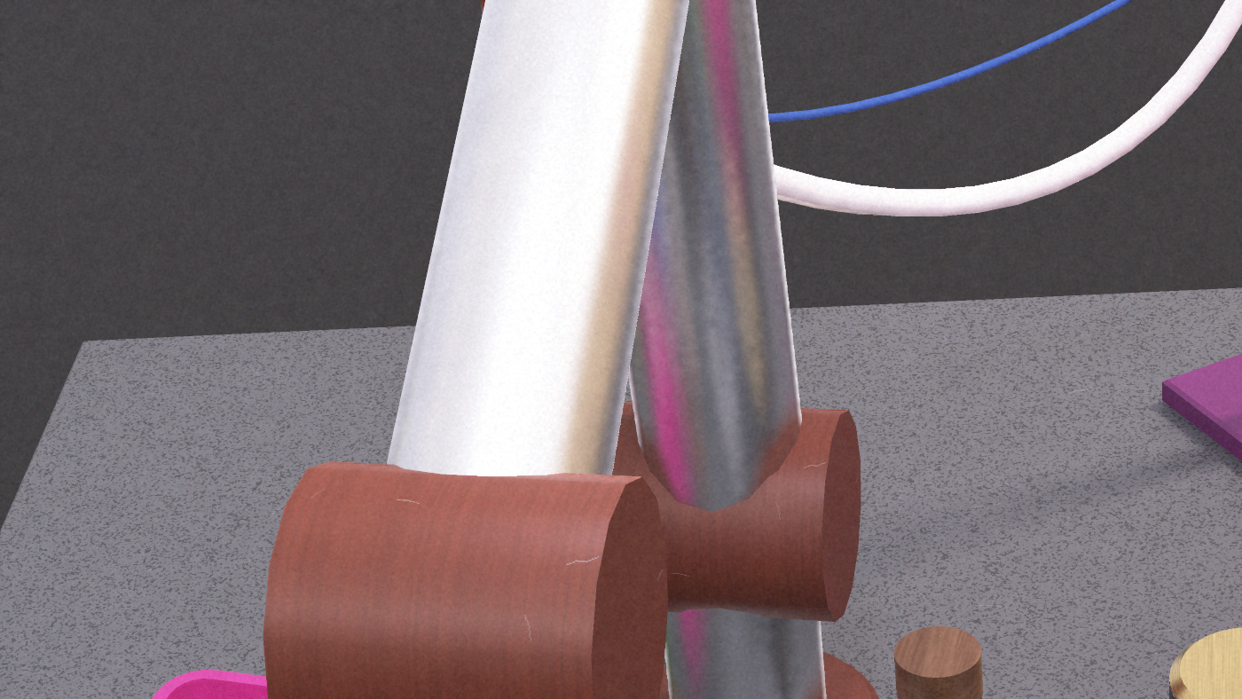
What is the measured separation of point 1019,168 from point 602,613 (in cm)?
237.9

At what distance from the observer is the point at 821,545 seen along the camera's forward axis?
1.283m

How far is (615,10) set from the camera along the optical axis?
102.0 centimetres

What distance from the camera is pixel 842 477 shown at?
4.333 ft

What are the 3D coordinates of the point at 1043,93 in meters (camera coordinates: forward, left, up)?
(3.350, -0.450, 0.272)

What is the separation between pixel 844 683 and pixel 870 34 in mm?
2185

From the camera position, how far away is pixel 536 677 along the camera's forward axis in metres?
0.874

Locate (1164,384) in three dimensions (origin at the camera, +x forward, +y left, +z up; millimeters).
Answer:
(1635, -282, -18)

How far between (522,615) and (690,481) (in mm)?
417

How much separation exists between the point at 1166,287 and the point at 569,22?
202.7 cm

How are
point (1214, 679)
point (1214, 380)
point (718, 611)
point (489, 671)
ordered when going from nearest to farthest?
point (489, 671) < point (1214, 679) < point (718, 611) < point (1214, 380)

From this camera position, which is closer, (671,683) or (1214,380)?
(671,683)

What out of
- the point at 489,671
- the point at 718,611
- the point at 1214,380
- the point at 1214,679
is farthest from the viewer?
the point at 1214,380

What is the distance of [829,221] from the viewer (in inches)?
123.95

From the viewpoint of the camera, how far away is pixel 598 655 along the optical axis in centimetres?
87.5

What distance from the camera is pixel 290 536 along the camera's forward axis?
0.898 m

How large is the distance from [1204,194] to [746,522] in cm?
192.0

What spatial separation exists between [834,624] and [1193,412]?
9.62 inches

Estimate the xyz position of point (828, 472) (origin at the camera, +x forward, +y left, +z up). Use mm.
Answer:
(1289, -85, -50)

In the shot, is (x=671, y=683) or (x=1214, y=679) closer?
(x=1214, y=679)

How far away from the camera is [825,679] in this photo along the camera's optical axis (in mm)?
1405

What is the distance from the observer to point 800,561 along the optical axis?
128.7cm

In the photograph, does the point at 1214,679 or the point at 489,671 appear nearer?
the point at 489,671
